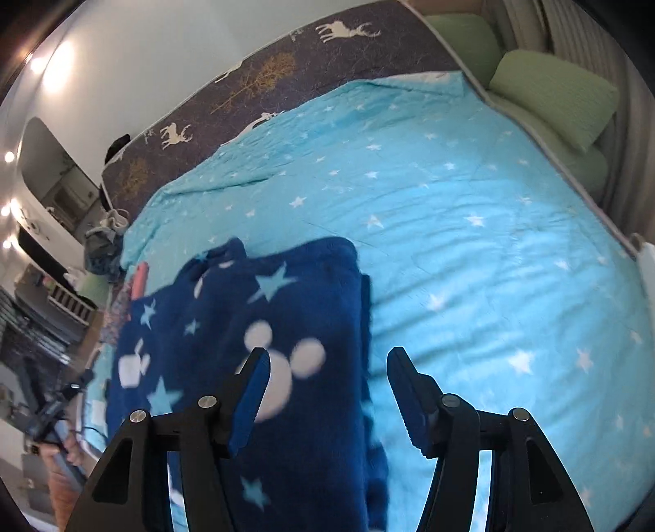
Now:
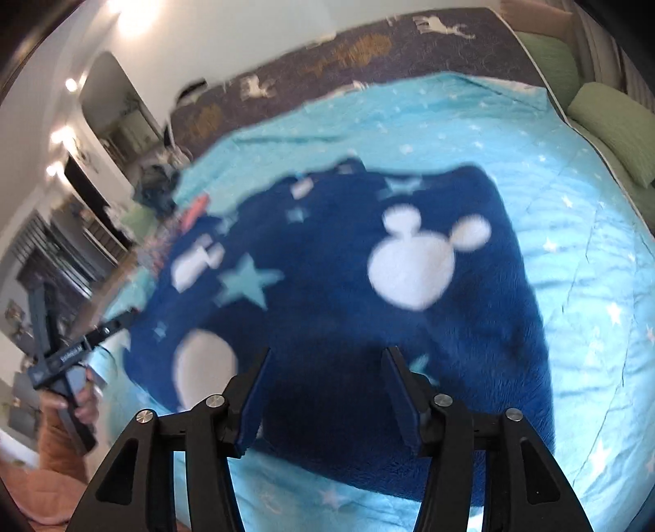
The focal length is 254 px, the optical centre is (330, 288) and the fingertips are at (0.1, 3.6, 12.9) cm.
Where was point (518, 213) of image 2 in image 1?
[400, 268]
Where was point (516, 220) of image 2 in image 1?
[393, 282]
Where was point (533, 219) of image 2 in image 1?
[419, 270]
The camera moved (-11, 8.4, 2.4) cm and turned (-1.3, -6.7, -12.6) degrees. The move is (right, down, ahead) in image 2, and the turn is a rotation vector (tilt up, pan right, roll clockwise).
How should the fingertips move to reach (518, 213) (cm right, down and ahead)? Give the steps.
In image 1: (400, 268)
Lens distortion: too large to triangulate
Depth by eye ≈ 22.0 cm
Right of the camera ≈ 21.4 cm
Down from the camera ≈ -8.6 cm
Offset = (right, down, depth) − fingertips = (21.4, -8.6, 22.0) − (0.1, 3.6, 12.9) = (21.3, -12.2, 9.1) cm
Between the fingers? no
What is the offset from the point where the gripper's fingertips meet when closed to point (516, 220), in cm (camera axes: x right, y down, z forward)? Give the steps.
In image 1: (393, 282)
Lens distortion: too large to triangulate
Depth by eye ≈ 21.3 cm
Right of the camera ≈ 20.2 cm
Down from the camera ≈ -7.4 cm
Offset = (right, down, depth) − fingertips = (20.2, -7.4, 21.3) − (0.1, 3.6, 12.9) = (20.1, -11.0, 8.4) cm
Between the fingers? no
